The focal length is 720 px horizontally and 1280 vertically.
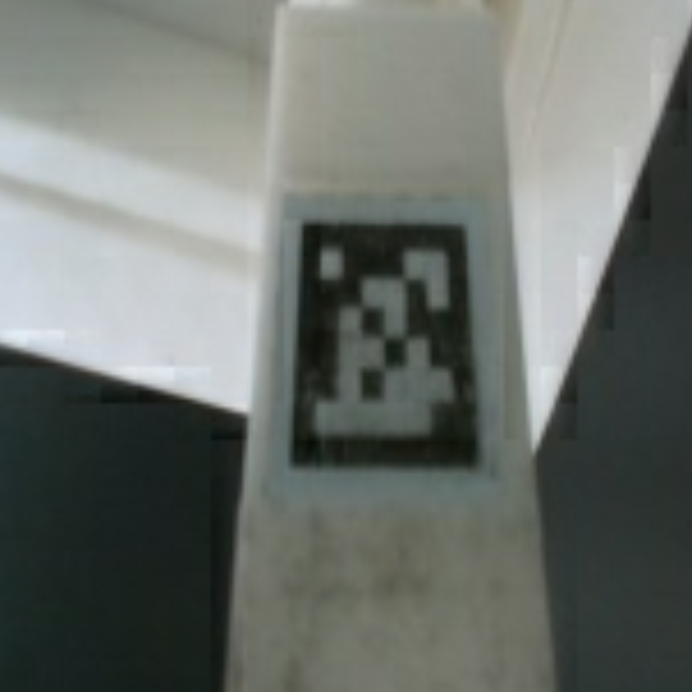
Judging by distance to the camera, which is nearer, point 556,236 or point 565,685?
point 556,236

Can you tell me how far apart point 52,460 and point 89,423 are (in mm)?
13

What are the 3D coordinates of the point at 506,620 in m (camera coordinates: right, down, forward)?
(0.016, 0.015, 0.069)

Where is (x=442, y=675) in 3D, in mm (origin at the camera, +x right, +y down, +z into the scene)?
(9, 18, 67)

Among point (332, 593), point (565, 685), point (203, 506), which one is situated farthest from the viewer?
point (565, 685)

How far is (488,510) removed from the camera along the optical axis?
7.4cm

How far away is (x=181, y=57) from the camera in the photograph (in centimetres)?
14.1

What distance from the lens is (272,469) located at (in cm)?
7.6

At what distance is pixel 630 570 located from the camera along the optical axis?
0.698ft

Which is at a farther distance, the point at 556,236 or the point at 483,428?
the point at 556,236

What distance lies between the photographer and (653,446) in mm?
192

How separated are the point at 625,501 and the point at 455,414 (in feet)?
0.464

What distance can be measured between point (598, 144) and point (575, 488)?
0.291 feet

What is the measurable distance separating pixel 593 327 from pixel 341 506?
119 mm

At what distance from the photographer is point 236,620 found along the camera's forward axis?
71mm

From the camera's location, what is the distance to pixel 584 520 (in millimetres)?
204

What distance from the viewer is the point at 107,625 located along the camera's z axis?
22.2 cm

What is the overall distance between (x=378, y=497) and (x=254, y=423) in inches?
0.57

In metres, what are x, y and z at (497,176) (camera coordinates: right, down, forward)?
(0.019, -0.012, 0.090)

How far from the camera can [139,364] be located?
5.63 inches

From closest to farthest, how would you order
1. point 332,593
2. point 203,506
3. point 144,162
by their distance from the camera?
point 332,593 < point 144,162 < point 203,506

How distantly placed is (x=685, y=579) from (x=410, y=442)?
0.172 metres

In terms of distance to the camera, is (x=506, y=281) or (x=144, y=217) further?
(x=144, y=217)
